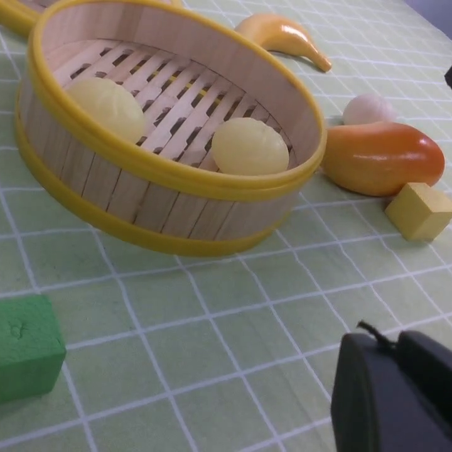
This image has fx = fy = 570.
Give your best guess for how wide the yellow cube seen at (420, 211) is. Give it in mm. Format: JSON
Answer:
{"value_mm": 48}
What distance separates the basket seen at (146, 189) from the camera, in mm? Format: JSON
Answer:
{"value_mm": 331}
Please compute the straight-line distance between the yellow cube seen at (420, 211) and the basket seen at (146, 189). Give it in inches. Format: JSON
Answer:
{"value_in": 9.6}
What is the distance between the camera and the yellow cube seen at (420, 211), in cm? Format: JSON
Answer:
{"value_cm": 45.0}
